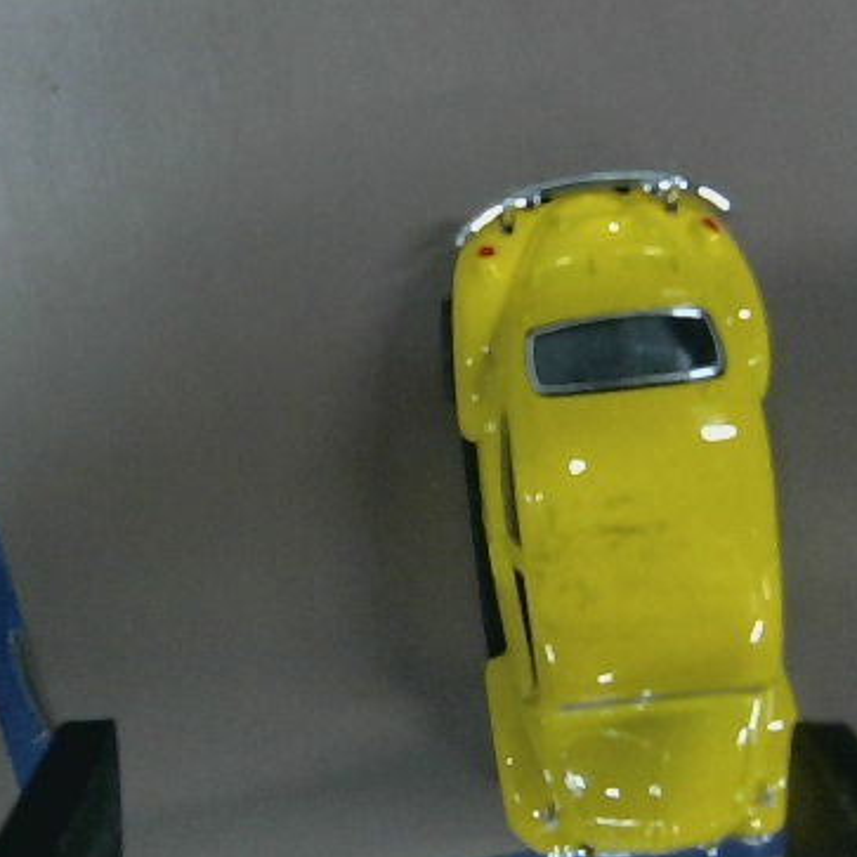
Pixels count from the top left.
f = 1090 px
Aligning the fingers with the yellow beetle car at (624, 544), as seen in the wrist camera, takes a vertical move of 3.2cm up.
To line the gripper up with the yellow beetle car at (624, 544), it needs to move 2.5cm right.
From the viewpoint of this photo, the yellow beetle car at (624, 544) is 15.3cm away.
